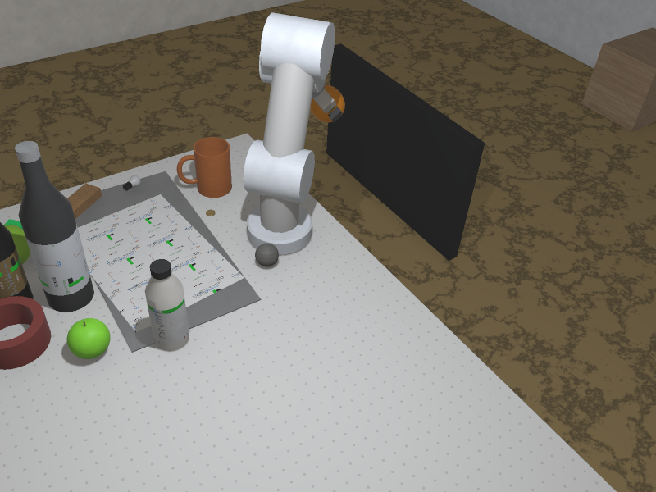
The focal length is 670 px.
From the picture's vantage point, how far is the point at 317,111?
1.397m

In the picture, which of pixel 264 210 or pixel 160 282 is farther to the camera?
pixel 264 210

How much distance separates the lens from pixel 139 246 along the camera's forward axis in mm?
1230

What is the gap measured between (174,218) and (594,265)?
1.732 meters

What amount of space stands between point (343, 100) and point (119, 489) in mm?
871

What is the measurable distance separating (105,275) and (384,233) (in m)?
1.491

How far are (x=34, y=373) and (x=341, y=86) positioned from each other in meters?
1.864

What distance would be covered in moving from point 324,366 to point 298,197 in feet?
0.962

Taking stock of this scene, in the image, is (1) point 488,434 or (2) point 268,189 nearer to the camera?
(1) point 488,434

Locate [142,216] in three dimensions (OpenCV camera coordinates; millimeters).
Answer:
(-360, -58, 1294)

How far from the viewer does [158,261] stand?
38.47 inches

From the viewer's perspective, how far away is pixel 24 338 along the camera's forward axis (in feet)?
3.287

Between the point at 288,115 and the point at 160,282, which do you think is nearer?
the point at 160,282

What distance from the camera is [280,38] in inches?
42.58

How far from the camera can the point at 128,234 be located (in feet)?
4.106

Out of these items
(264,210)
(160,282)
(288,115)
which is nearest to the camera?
(160,282)

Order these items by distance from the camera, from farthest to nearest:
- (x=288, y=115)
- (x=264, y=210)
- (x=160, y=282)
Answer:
(x=264, y=210) > (x=288, y=115) > (x=160, y=282)

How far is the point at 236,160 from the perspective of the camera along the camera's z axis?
1452 millimetres

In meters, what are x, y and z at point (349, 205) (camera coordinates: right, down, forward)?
(0.086, -0.161, 2.643)

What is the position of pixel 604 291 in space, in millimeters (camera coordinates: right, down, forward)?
(976, 160, 2355)

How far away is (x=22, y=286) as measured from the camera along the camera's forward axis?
108.3 cm

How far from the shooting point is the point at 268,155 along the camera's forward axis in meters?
1.141

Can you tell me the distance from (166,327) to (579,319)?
5.415ft
